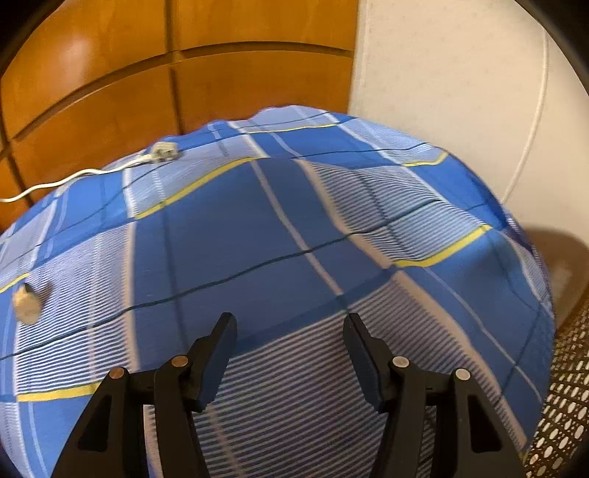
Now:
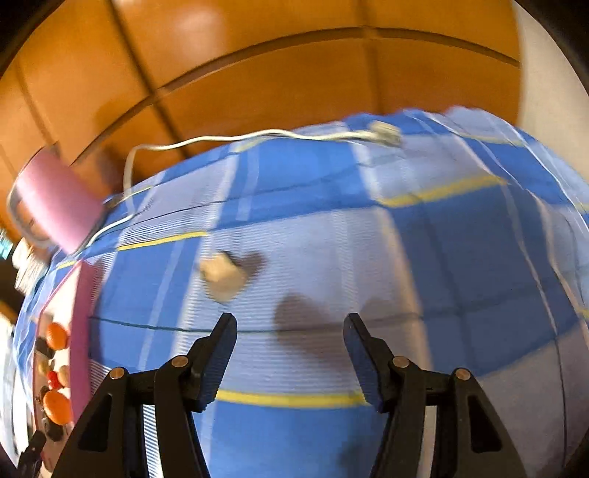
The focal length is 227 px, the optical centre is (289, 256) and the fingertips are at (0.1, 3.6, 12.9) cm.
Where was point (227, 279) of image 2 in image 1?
[25, 305]
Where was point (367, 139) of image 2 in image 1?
[148, 162]
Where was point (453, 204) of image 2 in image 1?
[192, 197]
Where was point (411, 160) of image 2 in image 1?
[171, 170]
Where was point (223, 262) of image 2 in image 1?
[22, 294]
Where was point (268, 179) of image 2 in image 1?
[69, 218]
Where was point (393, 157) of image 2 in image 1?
[151, 173]
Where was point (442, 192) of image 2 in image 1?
[186, 190]
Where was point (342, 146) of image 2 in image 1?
[117, 175]
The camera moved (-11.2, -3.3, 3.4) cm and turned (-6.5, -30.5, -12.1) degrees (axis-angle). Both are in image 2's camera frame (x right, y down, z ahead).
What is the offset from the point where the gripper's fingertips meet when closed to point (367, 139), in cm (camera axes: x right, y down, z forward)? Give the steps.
Match in image 1: (148, 162)
Lens distortion: too large to triangulate
Depth ≈ 24.6 cm
Right of the camera ≈ 9.9 cm
Down from the camera ≈ -14.8 cm
From the fingertips = (right, down, depth) − fingertips = (9.9, -14.8, 24.6) − (0.1, 3.6, 12.9) = (9.8, -18.4, 11.7) cm
Between the fingers? no
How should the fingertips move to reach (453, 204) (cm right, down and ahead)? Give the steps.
Match in image 1: (192, 197)
Lens distortion: too large to triangulate
Depth ≈ 16.0 cm
Right of the camera ≈ 14.7 cm
Down from the camera ≈ -4.7 cm
From the fingertips = (right, down, depth) − fingertips = (14.7, -4.7, 16.0) − (0.1, 3.6, 12.9) = (14.6, -8.3, 3.1) cm
Between the fingers? no
